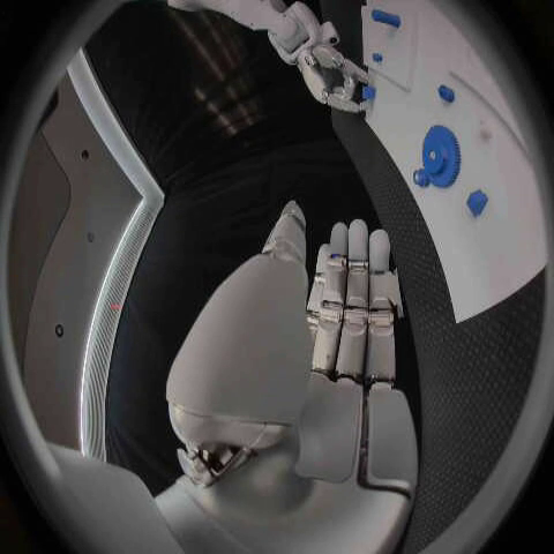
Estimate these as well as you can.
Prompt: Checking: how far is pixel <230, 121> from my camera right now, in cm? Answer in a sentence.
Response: In camera coordinates, pixel <230, 121> has a depth of 106.8 cm.

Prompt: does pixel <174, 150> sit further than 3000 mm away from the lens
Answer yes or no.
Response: No.

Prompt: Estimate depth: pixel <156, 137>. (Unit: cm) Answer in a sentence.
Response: In camera coordinates, pixel <156, 137> has a depth of 100.5 cm.

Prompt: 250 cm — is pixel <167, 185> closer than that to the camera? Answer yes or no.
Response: Yes.

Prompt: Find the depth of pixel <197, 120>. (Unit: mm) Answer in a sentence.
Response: The z-distance from the camera to pixel <197, 120> is 1006 mm.

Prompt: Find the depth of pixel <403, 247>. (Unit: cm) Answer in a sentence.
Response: Along the camera's viewing axis, pixel <403, 247> is 25.7 cm out.

